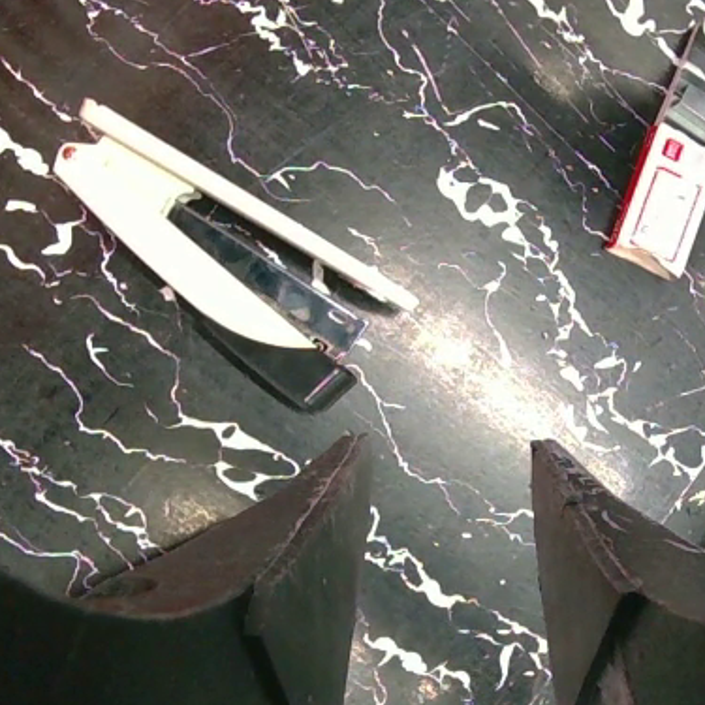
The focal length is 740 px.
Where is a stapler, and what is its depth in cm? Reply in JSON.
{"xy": [277, 326], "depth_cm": 30.5}
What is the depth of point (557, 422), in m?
0.364
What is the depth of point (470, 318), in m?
0.353
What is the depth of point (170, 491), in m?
0.319
